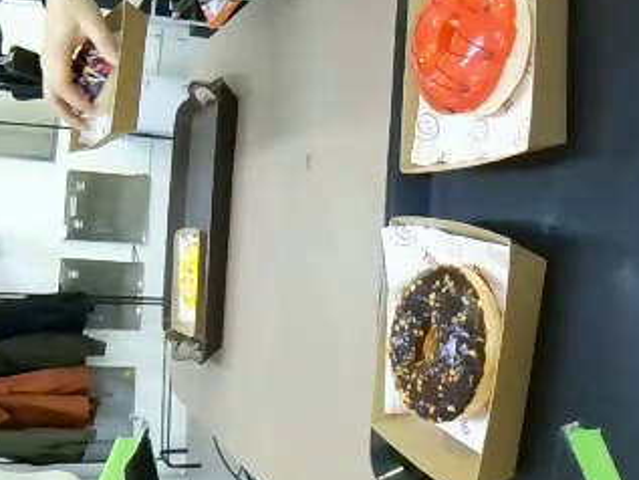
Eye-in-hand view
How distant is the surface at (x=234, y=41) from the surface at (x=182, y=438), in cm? Around 387.4 cm.
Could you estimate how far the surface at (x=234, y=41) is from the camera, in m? Depth: 0.996 m.
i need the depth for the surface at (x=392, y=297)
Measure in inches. 18.4 in.
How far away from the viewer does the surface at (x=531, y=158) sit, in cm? Its depth is about 39.9 cm.
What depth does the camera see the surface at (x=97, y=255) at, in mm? 4333 mm.
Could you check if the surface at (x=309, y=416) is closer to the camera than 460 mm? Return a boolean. false
